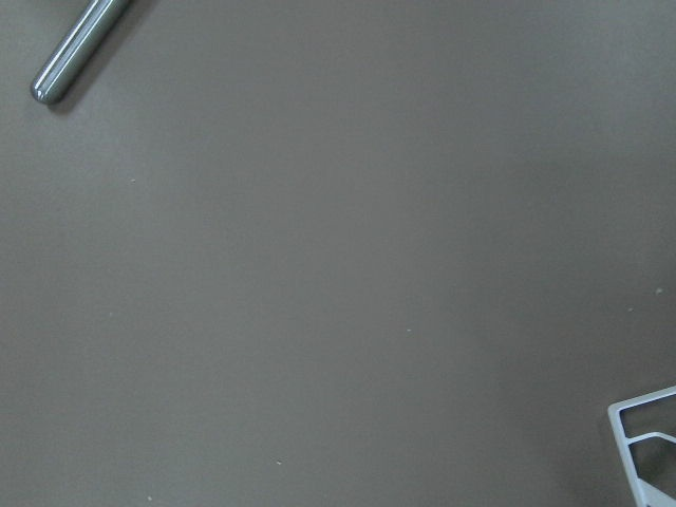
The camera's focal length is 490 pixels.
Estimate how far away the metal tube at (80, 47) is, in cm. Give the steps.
True size ~ 2.6 cm
Edge pixels: (65, 37), (90, 54)
Size in the image = sqrt((90 - 65)**2 + (54 - 37)**2) = 30 px
Depth = focal length * true size / size in the image = 490 * 2.6 / 30 = 42.5 cm
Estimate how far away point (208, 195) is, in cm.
43.4
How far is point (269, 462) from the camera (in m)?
0.407
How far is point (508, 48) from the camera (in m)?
0.439
